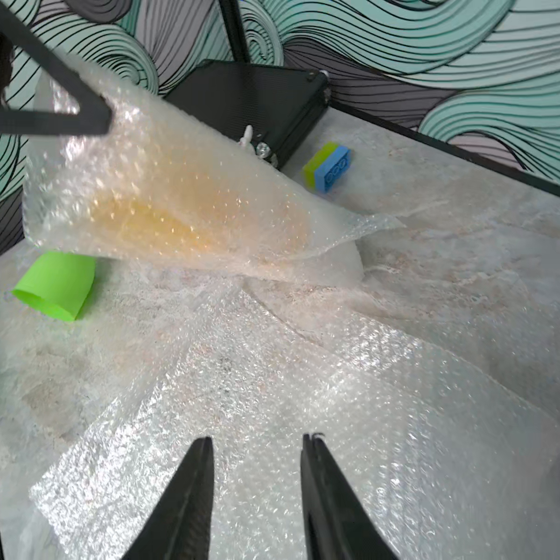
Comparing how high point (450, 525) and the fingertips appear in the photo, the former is lower.
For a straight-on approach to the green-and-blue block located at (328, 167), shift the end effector 11.4 cm right and 1.5 cm up.
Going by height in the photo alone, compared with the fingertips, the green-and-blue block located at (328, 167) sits higher.
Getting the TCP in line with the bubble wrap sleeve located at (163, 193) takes 5.7 cm left and 4.3 cm up.
